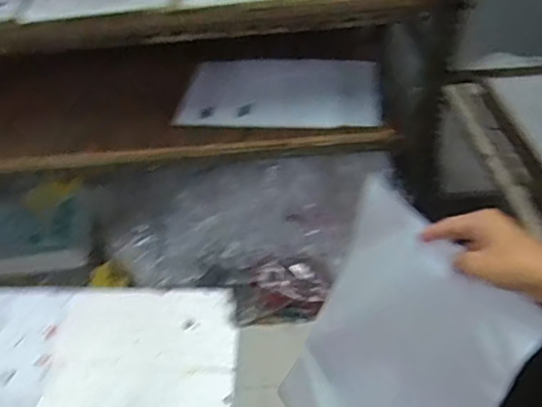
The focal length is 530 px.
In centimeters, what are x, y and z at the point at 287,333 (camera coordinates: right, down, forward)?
(5.0, 38.3, 157.9)

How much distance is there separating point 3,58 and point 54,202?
871mm

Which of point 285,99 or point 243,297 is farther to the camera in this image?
point 243,297

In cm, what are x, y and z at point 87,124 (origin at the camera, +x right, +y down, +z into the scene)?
(-43.1, -18.6, 125.1)

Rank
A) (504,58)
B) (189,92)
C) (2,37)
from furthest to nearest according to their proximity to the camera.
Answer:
(504,58)
(189,92)
(2,37)

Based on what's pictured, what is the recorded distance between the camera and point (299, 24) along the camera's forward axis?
1083 millimetres

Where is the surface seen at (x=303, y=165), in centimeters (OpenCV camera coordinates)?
(9.4, -10.8, 154.9)

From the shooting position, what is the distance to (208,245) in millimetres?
1683

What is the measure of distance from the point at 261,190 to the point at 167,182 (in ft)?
1.715

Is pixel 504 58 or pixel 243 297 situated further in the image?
pixel 243 297

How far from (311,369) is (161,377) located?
235 mm

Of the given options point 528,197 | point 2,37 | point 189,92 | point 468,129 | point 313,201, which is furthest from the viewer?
point 313,201

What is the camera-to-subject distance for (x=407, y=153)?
1374 millimetres

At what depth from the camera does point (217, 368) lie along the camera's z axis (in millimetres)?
717

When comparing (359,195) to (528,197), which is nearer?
(528,197)

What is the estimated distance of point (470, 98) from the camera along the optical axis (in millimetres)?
1055

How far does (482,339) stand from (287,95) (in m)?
0.871

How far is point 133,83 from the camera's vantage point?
1227mm

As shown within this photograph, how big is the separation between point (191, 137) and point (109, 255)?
643mm

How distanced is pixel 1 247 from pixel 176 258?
61.1cm

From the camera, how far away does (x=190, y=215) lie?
5.542 ft

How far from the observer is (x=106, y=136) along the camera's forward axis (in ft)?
4.171

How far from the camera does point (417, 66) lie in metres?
1.172
